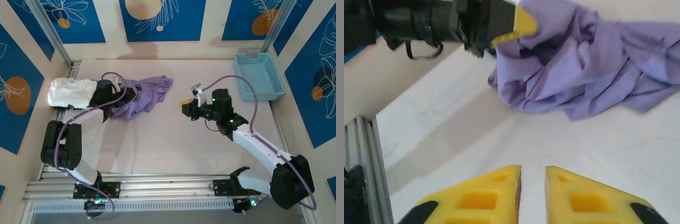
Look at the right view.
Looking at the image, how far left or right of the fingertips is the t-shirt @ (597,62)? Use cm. Right: 9.4 cm.
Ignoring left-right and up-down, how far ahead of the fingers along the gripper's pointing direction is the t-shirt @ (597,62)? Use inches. 10.1 in.
